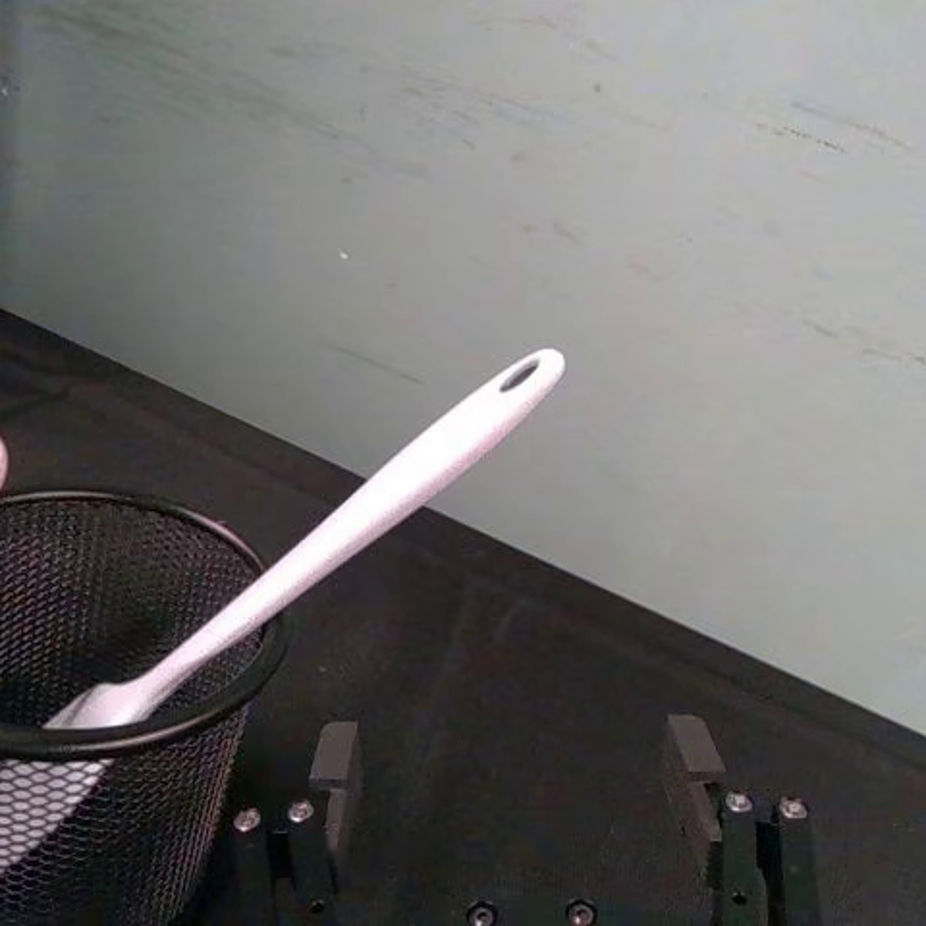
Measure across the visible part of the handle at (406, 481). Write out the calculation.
True size ≈ 13.3 cm
Endpoints: (143, 692), (562, 357)
Size in pixels = √((562 − 143)² + (692 − 357)²) = 536 px
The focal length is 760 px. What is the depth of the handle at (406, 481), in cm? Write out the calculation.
Distance = focal length × true size ÷ size in pixels = 760 × 13.3 ÷ 536 = 18.9 cm
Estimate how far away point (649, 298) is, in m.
0.669
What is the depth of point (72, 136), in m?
0.782
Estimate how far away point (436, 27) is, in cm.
64.1
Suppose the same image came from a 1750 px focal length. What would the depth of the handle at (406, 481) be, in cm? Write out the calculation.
Distance = focal length × true size ÷ size in pixels = 1750 × 13.3 ÷ 536 = 43.4 cm
